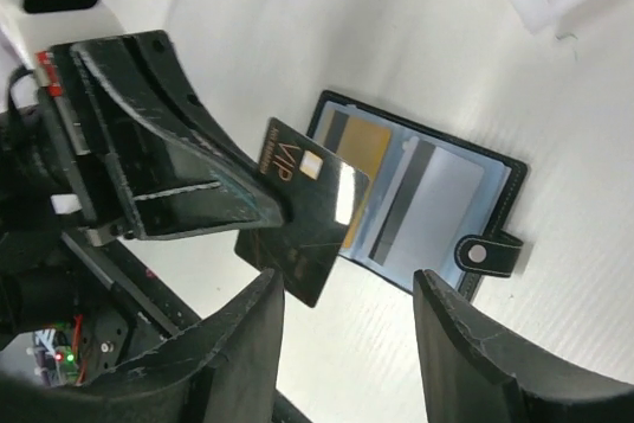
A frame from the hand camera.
Input: Determine if the black card located at x=318, y=184 is positioned left of the end effector.
Output: Yes.
Input: What is the forward (approach-axis) distance from the jaw tips to the black card located at x=318, y=184 in centimeters? Roughly is fine. Leave out the unit.
Output: 7
